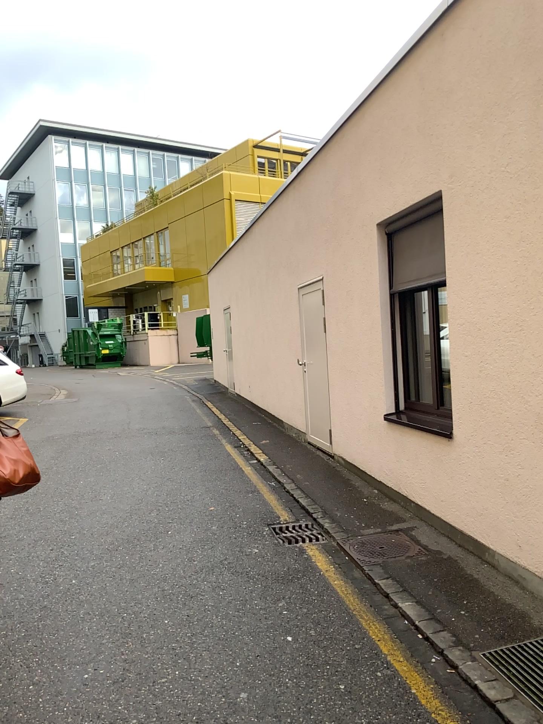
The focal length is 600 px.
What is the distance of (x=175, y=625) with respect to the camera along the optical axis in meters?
3.27

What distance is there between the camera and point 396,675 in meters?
2.79

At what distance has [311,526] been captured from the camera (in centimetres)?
492

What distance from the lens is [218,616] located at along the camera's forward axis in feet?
11.1

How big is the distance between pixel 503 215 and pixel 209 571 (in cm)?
292

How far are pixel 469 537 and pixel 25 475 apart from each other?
2912 mm

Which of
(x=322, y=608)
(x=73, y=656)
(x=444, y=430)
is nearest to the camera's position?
(x=73, y=656)

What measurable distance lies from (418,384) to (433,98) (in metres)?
2.14

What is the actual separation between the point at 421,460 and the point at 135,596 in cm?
237

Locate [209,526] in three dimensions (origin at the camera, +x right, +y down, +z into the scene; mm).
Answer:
(-506, 1427, 4988)

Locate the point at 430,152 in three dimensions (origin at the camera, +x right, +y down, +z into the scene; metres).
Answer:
(1.14, -1.43, 4.28)

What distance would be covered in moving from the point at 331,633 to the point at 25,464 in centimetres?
188

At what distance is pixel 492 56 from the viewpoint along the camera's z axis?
3.48m

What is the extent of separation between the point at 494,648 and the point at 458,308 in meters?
2.07

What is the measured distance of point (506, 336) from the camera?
353 centimetres

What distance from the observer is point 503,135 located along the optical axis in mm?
3404

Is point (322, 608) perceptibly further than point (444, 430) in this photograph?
No

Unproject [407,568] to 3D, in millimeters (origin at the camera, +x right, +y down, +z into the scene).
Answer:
(890, 1393, 3906)

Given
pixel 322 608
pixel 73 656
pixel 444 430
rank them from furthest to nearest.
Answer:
pixel 444 430 > pixel 322 608 > pixel 73 656

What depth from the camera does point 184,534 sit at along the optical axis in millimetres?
4781

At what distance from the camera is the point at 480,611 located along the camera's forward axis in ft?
10.8
